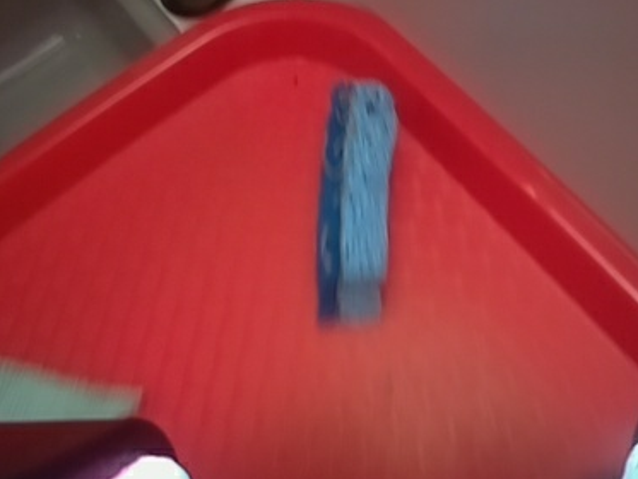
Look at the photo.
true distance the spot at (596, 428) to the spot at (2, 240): 9.9 in
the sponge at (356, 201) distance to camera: 8.7 in
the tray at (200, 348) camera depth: 8.8 in
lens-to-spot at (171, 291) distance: 9.2 in
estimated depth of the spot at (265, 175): 9.8 in
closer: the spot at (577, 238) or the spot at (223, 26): The spot at (577, 238)
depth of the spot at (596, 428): 7.3 in
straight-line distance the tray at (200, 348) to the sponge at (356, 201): 3.3 in
